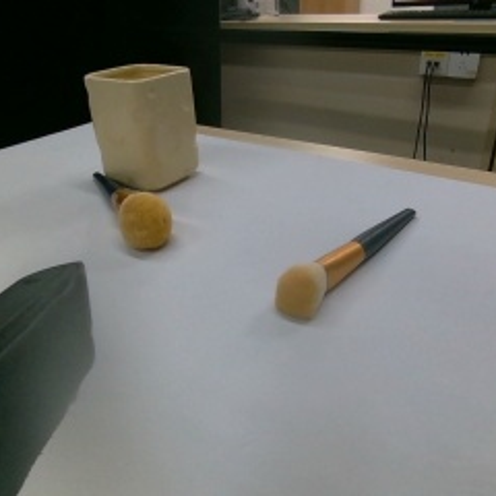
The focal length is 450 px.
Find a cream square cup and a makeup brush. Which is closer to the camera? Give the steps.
Cream square cup: pixel (139, 96), depth ≈ 39.6 cm
Makeup brush: pixel (143, 211), depth ≈ 33.8 cm
Comparison: 33.8 < 39.6
Closer: makeup brush
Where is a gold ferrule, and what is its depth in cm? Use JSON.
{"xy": [344, 259], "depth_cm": 29.9}
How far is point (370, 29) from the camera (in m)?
1.200
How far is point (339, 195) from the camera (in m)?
0.428
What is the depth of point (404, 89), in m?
1.457
